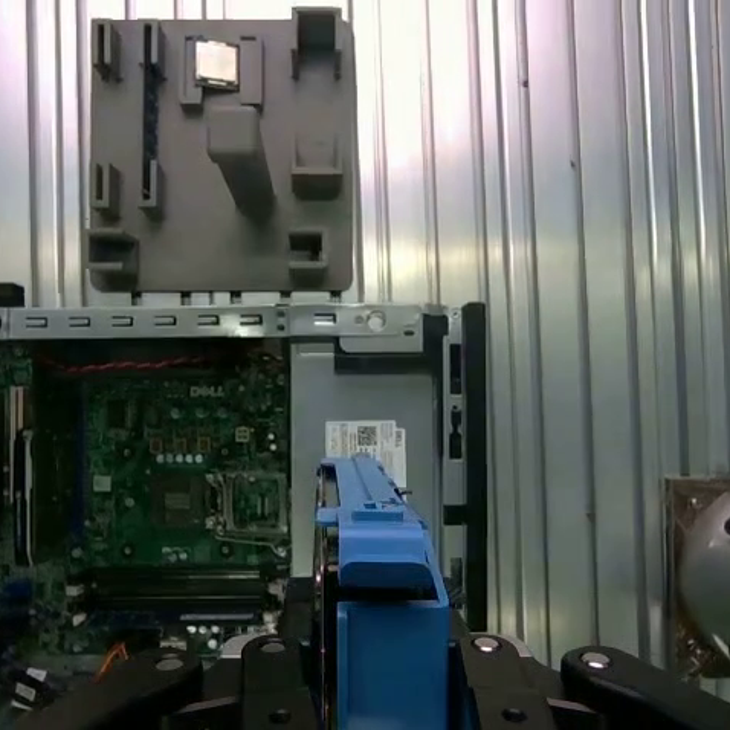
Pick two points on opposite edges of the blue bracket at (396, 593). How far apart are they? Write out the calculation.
Actual size ≈ 2.0 cm
Edges: (341, 599), (443, 589)
Size in pixels = √((443 − 341)² + (599 − 589)²) = 102 px
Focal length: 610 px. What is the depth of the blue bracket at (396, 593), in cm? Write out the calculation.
Depth = focal length × actual size ÷ size in pixels = 610 × 2.0 ÷ 102 = 12.0 cm
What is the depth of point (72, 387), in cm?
45.0
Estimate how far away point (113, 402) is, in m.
0.464
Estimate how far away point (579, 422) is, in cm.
49.0
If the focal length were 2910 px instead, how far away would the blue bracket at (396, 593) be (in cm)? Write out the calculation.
Depth = focal length × actual size ÷ size in pixels = 2910 × 2.0 ÷ 102 = 57.1 cm
